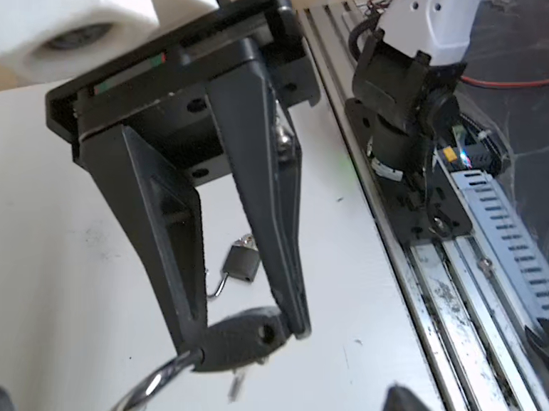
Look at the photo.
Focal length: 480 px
Depth reading at the spot at pixel (533, 399)? I need it in inches.
16.4 inches

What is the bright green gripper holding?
The gripper is black; it holds a dark object with a metal loop.

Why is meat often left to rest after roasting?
Resting helps the meat keep its juices when it is sliced.

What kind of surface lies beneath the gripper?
It is a flat white surface with a few marks on it.

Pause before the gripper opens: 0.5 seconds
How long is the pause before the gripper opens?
The pause lasts 0.5 seconds.

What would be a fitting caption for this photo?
Robot gripper at work beside a metal rail

